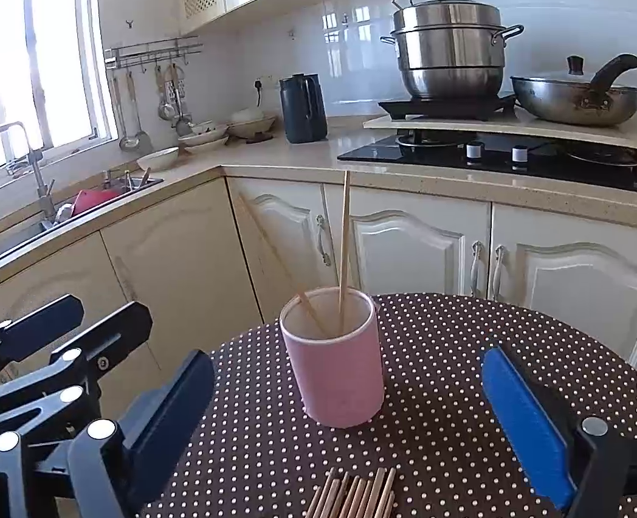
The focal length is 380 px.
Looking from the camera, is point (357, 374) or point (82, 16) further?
point (82, 16)

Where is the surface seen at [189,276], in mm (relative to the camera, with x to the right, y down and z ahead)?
(-403, 57, 1122)

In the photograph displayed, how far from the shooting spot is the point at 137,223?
95.8 centimetres

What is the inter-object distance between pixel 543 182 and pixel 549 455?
64.5 cm

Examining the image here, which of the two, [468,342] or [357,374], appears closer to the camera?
[357,374]

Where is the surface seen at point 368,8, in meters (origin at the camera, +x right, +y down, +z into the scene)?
(0.166, -0.923, 1.153)

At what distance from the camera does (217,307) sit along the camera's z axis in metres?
1.23

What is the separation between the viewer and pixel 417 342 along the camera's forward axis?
420 mm

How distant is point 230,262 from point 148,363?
435mm

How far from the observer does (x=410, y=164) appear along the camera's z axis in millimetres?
775

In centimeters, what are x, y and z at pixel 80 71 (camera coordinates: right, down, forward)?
(-103.3, -77.8, 121.4)

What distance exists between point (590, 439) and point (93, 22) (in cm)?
180.2

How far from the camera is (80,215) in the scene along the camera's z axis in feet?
3.01

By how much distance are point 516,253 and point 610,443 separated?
0.66m

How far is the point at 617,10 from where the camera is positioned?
24.30 inches

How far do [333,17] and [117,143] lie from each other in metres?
1.02

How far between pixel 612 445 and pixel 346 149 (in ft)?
3.33

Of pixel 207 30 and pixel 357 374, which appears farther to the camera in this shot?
pixel 207 30

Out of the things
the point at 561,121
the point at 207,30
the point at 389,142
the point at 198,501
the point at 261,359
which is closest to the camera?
the point at 198,501

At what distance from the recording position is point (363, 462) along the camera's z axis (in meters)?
0.29

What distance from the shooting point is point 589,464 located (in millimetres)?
55

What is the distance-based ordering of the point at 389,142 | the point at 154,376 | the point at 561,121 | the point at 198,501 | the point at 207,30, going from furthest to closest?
the point at 207,30 > the point at 154,376 > the point at 389,142 > the point at 561,121 > the point at 198,501

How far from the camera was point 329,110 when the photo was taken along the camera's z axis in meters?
1.51
